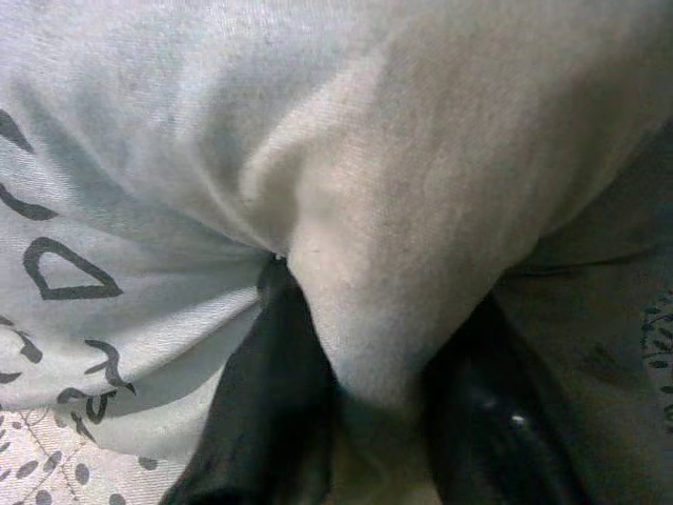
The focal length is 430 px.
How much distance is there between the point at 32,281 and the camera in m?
0.095

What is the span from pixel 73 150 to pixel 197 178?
0.081 feet

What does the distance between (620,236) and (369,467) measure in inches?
2.53

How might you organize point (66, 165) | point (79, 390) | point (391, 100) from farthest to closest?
point (79, 390) > point (66, 165) > point (391, 100)

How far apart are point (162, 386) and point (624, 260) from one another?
0.114m

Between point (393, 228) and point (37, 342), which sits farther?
point (37, 342)

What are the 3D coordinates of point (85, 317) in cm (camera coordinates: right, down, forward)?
(-6.0, 1.6, 10.2)

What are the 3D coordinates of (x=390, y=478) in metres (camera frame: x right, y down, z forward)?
(0.009, 0.038, 0.072)

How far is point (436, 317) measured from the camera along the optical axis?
0.185 feet

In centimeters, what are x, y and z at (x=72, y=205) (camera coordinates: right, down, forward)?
(-4.9, -0.8, 7.9)

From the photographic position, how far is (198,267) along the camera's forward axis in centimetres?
9.0

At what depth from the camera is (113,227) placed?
0.082 metres

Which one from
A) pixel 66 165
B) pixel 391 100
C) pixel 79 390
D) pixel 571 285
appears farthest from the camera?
pixel 79 390

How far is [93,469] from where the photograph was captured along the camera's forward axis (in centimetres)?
14.0

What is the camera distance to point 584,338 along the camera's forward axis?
9.8 centimetres

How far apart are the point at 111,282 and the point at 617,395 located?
0.376ft

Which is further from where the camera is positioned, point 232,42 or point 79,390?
point 79,390

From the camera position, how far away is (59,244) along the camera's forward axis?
0.089 meters

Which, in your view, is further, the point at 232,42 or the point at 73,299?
the point at 73,299

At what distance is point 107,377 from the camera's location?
109 mm

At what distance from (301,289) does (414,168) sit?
0.087 feet

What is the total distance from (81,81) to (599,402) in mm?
114

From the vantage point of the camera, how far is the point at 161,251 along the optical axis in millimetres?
86
